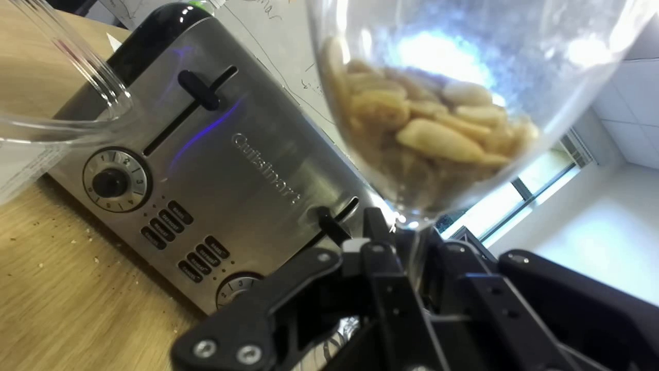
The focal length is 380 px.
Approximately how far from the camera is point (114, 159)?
28.5cm

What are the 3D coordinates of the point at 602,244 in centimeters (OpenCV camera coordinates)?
(227.8, 47.8, 316.8)

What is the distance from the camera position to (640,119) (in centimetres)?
299.0

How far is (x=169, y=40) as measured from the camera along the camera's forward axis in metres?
0.285

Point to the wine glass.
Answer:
[463, 46]

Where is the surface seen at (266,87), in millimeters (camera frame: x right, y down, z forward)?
(-49, -77, 295)

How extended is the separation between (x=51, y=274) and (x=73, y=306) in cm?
2.6

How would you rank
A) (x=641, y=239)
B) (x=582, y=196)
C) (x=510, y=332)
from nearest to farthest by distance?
(x=510, y=332) < (x=641, y=239) < (x=582, y=196)

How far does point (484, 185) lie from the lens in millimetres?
117

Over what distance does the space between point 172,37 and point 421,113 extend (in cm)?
24.2

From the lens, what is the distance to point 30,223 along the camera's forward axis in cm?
26.3

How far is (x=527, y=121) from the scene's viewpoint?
11.2cm

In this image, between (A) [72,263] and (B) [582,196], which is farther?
(B) [582,196]

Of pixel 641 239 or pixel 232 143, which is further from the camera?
pixel 641 239

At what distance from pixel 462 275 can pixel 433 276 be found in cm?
2.8

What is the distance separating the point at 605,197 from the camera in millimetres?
3466

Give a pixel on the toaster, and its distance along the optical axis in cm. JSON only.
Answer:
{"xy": [242, 154], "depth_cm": 29.4}

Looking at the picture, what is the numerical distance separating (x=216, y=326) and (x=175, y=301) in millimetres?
263

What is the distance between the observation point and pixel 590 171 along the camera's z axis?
3774mm
